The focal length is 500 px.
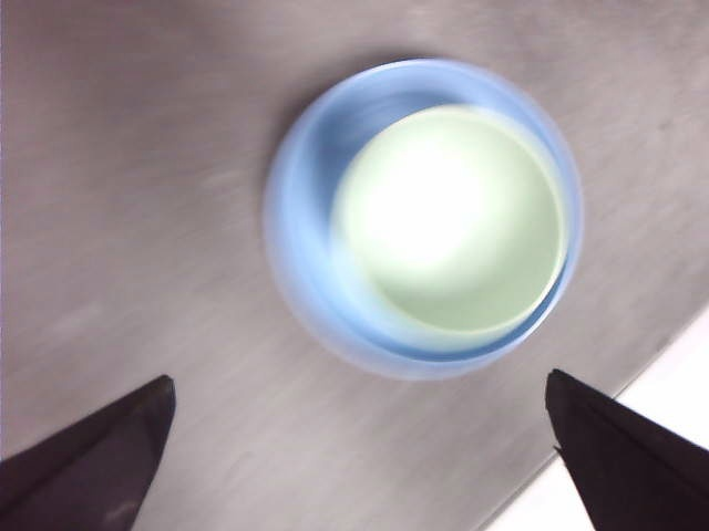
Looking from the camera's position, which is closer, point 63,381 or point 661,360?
point 63,381

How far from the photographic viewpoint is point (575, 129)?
0.36m

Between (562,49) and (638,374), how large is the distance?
0.24 m

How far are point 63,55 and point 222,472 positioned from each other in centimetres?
28.2

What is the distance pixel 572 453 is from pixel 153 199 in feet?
0.95

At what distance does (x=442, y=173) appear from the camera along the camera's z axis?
1.116 feet

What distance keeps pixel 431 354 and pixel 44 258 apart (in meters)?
0.25

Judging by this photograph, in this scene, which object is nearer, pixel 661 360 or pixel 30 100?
pixel 30 100

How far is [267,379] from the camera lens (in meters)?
0.34

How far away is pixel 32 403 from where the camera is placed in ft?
1.04

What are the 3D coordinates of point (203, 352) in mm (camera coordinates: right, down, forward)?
(-104, 56, 329)

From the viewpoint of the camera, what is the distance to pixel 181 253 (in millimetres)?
325

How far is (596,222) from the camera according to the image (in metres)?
0.37

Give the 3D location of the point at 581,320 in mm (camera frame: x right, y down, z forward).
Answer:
(160, 40, 370)

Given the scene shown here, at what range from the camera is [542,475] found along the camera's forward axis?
14.60 inches

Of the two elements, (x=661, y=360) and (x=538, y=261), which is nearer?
(x=538, y=261)

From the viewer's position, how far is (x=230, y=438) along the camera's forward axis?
1.098 ft
